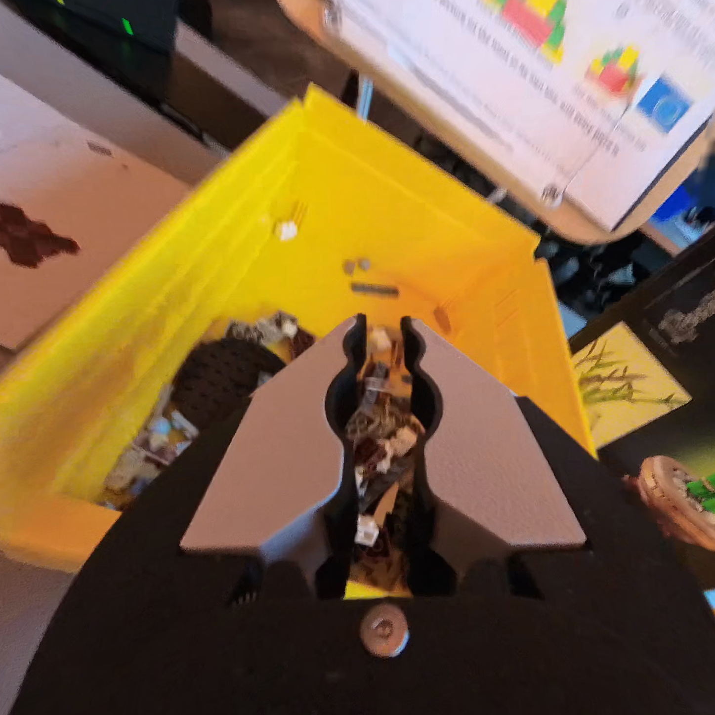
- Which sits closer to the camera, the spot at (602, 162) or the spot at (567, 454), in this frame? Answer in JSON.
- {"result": "spot at (567, 454)"}
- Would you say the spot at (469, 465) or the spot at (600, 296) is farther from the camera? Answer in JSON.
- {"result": "spot at (600, 296)"}
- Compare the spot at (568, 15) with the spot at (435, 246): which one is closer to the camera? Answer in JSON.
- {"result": "spot at (568, 15)"}
